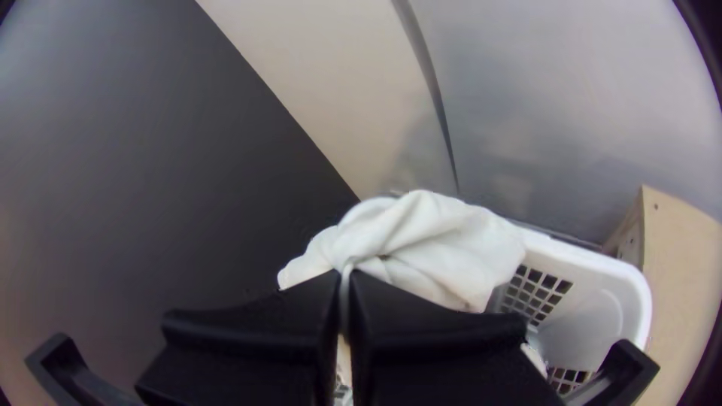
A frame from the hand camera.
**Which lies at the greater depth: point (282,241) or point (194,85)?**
point (282,241)

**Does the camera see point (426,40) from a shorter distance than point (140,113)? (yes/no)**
Yes

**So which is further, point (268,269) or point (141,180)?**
point (268,269)

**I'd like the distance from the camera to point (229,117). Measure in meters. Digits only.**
0.726

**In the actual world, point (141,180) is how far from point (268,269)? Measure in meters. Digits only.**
0.551

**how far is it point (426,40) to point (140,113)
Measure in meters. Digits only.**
0.734

